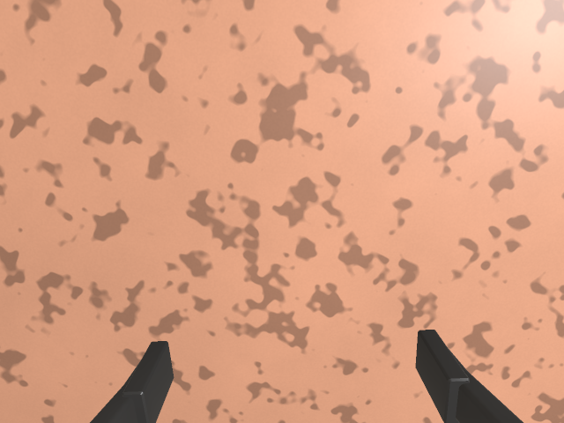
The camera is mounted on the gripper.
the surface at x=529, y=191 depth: 11.9 cm
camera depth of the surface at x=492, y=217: 12.1 cm
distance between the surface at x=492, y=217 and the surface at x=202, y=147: 10.1 cm
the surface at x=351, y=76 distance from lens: 10.9 cm
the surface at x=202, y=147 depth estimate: 11.4 cm
